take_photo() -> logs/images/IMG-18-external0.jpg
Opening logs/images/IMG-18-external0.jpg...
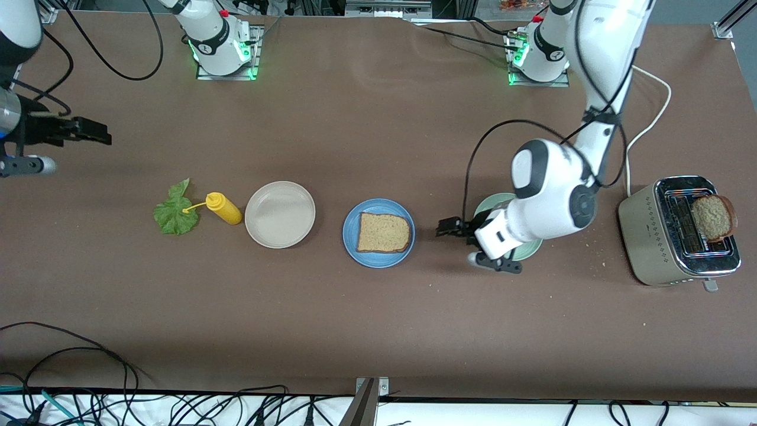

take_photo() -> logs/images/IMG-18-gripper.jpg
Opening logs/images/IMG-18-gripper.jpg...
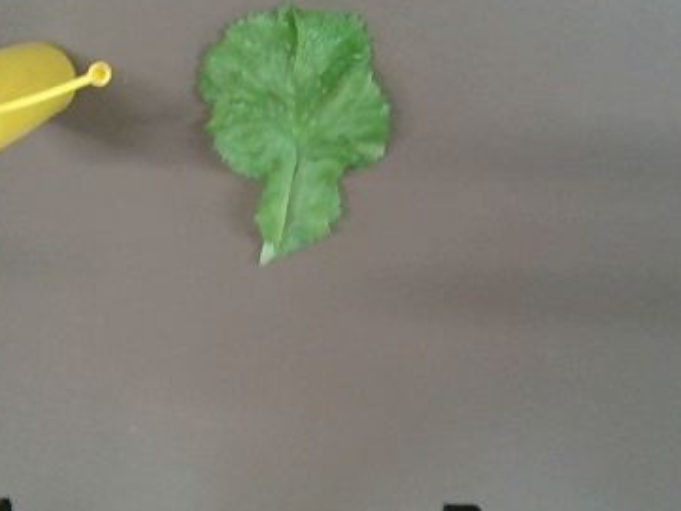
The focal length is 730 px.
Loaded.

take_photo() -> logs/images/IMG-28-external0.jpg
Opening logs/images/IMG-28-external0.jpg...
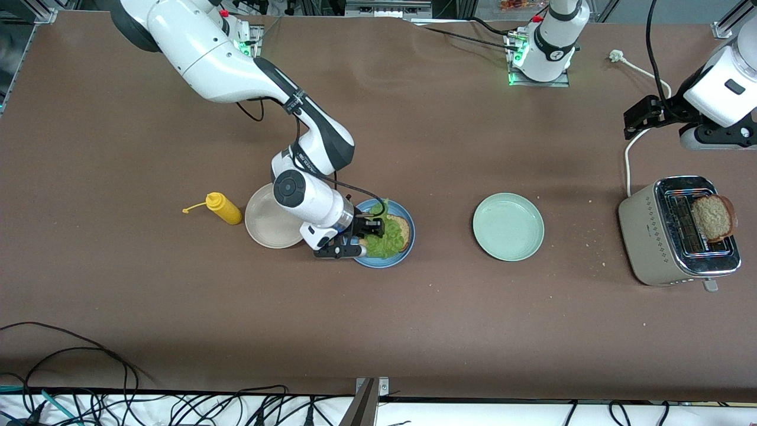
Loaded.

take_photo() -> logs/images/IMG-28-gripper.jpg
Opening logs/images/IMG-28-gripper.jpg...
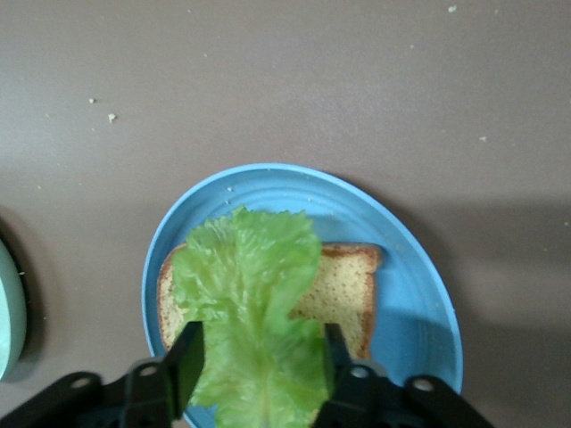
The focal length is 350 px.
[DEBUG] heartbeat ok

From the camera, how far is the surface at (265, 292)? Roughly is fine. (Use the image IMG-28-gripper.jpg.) 7 inches.
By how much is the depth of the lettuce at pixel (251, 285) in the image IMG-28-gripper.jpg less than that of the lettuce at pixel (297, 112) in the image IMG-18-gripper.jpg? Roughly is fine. 11 inches.
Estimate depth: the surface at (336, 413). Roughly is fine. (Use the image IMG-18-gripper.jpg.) 22 inches.
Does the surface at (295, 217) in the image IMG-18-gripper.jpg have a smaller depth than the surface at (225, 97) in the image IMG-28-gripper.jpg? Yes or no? No.
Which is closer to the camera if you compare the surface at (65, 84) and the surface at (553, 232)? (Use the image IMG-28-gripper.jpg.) The surface at (553, 232).
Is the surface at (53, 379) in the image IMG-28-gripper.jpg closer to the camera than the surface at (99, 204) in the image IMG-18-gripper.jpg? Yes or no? Yes.
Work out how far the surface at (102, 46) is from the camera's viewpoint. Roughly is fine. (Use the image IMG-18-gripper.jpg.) 18 inches.
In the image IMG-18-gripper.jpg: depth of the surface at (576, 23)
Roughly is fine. 18 inches.
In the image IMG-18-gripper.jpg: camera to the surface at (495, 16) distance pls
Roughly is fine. 18 inches.
